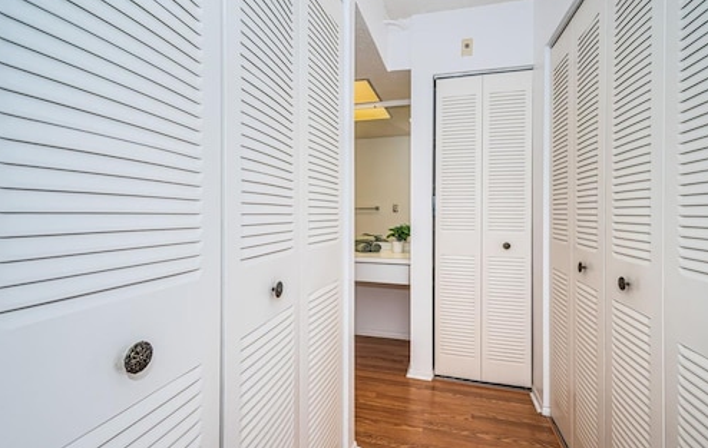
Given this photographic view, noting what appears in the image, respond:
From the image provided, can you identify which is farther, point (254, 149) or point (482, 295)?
point (482, 295)

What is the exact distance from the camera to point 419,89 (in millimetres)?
2422

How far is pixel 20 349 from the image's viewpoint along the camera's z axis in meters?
0.40

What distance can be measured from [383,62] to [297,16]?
4.42 feet

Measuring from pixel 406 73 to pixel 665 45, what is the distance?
5.78 ft

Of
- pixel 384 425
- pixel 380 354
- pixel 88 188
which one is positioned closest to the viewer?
pixel 88 188

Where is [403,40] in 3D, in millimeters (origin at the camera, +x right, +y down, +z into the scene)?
(353, -1300, 2467)

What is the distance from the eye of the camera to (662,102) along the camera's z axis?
941mm

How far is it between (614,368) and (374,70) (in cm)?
215

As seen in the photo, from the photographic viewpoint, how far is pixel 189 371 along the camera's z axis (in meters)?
0.66

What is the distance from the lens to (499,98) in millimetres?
2313

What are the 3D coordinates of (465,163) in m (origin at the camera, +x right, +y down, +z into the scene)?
(0.76, -0.41, 2.38)

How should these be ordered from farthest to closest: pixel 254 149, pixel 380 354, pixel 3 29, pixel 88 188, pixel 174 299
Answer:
1. pixel 380 354
2. pixel 254 149
3. pixel 174 299
4. pixel 88 188
5. pixel 3 29

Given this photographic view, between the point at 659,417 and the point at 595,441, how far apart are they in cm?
55

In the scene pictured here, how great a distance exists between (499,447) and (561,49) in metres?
2.05

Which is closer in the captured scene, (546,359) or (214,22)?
(214,22)

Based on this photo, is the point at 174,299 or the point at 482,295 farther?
the point at 482,295

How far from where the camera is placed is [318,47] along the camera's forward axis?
1.31 m

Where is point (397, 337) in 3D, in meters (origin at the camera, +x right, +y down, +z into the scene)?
(0.41, 1.04, 3.21)

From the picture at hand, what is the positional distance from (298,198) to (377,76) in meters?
1.75

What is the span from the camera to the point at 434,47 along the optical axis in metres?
2.39

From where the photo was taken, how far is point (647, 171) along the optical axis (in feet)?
3.30

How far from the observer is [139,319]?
0.55 metres
